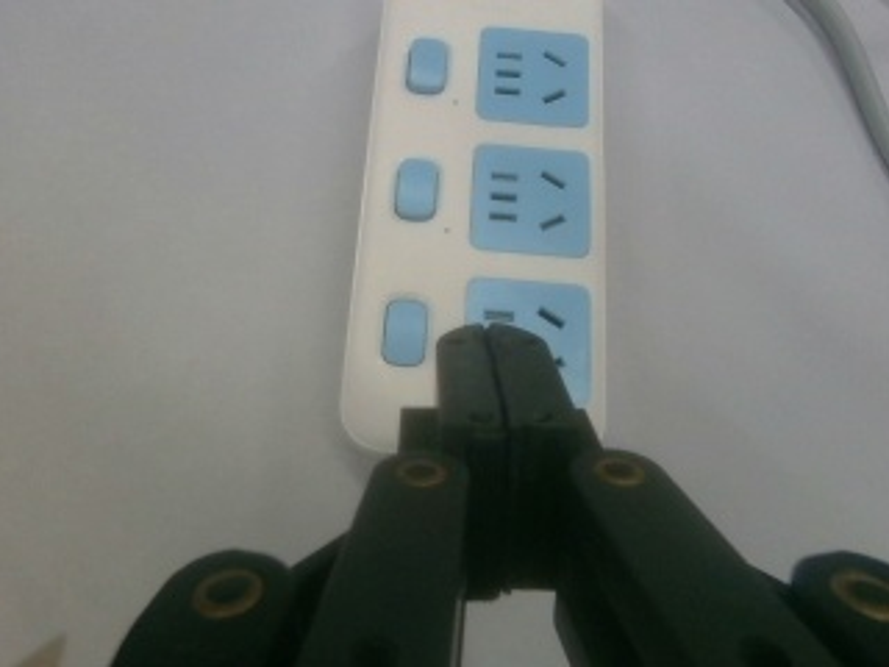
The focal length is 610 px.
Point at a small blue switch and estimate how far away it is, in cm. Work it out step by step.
Pixel: (404, 332)
Edges: (404, 298), (404, 365)
Span in the image = 365 - 298 = 67 px
True span ~ 1.8 cm
Depth = focal length * true span / span in the image = 610 * 1.8 / 67 = 16.4 cm
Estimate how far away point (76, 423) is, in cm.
18.1
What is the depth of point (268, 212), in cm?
20.2
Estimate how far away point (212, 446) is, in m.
0.181
